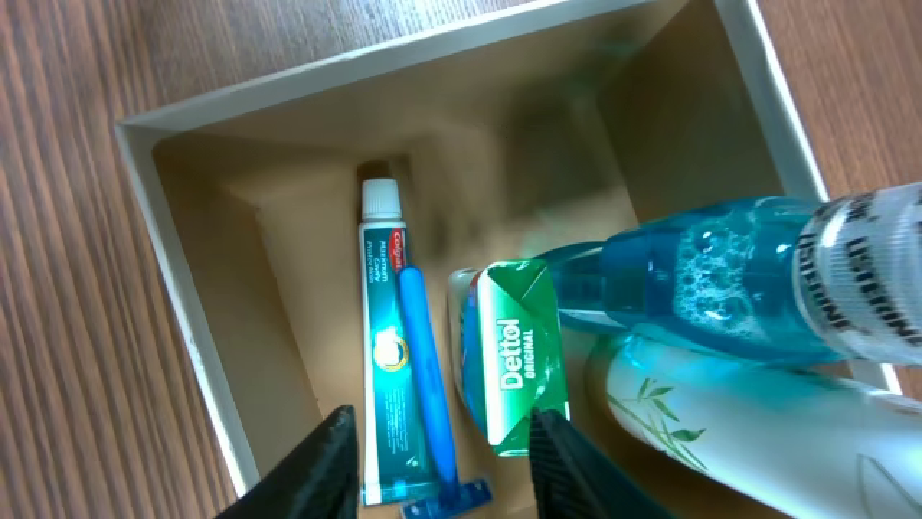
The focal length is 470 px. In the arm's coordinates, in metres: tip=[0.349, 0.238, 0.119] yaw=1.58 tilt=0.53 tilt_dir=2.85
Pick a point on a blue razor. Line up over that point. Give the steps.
Blue razor: pixel (425, 382)
Where the gripper would land: (413, 356)
Error right in the image ≈ 0.006 m
Error up in the image ≈ -0.012 m
Image right, in the arm's axes = (cos(yaw), sin(yaw)) = (cos(1.58), sin(1.58)) = (-0.009, 1.000)
Image up, in the arm's axes = (-sin(yaw), cos(yaw)) = (-1.000, -0.009)
Move = error right · image right + error up · image up = 0.006 · (-0.009, 1.000) + (-0.012) · (-1.000, -0.009) = (0.012, 0.006) m
Target = tip + move = (0.349, 0.238) + (0.012, 0.006) = (0.361, 0.244) m
Distance to move = √(0.012² + 0.006²) = 0.013 m
Lined up before moving (within 0.02 m)? 0.013 < 0.02, so yes
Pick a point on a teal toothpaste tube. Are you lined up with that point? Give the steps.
Teal toothpaste tube: pixel (381, 346)
Where the gripper would land: (413, 356)
Error right in the image ≈ -0.014 m
Error up in the image ≈ 0.003 m
Image right, in the arm's axes = (cos(yaw), sin(yaw)) = (cos(1.58), sin(1.58)) = (-0.009, 1.000)
Image up, in the arm's axes = (-sin(yaw), cos(yaw)) = (-1.000, -0.009)
Move = error right · image right + error up · image up = -0.014 · (-0.009, 1.000) + 0.003 · (-1.000, -0.009) = (-0.003, -0.014) m
Target = tip + move = (0.349, 0.238) + (-0.003, -0.014) = (0.346, 0.224) m
Distance to move = √((-0.003)² + (-0.014)²) = 0.014 m
Lined up (within 0.02 m)? 0.014 < 0.02, so yes
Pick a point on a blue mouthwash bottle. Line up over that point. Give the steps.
Blue mouthwash bottle: pixel (705, 281)
Where the gripper would land: (413, 356)
Error right in the image ≈ 0.054 m
Error up in the image ≈ 0.031 m
Image right, in the arm's axes = (cos(yaw), sin(yaw)) = (cos(1.58), sin(1.58)) = (-0.009, 1.000)
Image up, in the arm's axes = (-sin(yaw), cos(yaw)) = (-1.000, -0.009)
Move = error right · image right + error up · image up = 0.054 · (-0.009, 1.000) + 0.031 · (-1.000, -0.009) = (-0.031, 0.054) m
Target = tip + move = (0.349, 0.238) + (-0.031, 0.054) = (0.318, 0.292) m
Distance to move = √((-0.031)² + 0.054²) = 0.062 m
Lined up before moving (within 0.02 m)? 0.062 ≥ 0.02, so no
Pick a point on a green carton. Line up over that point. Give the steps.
Green carton: pixel (520, 353)
Where the gripper would land: (413, 356)
Error right in the image ≈ 0.026 m
Error up in the image ≈ 0.010 m
Image right, in the arm's axes = (cos(yaw), sin(yaw)) = (cos(1.58), sin(1.58)) = (-0.009, 1.000)
Image up, in the arm's axes = (-sin(yaw), cos(yaw)) = (-1.000, -0.009)
Move = error right · image right + error up · image up = 0.026 · (-0.009, 1.000) + 0.010 · (-1.000, -0.009) = (-0.010, 0.026) m
Target = tip + move = (0.349, 0.238) + (-0.010, 0.026) = (0.339, 0.264) m
Distance to move = √((-0.010)² + 0.026²) = 0.028 m
Lined up before moving (within 0.02 m)? 0.028 ≥ 0.02, so no
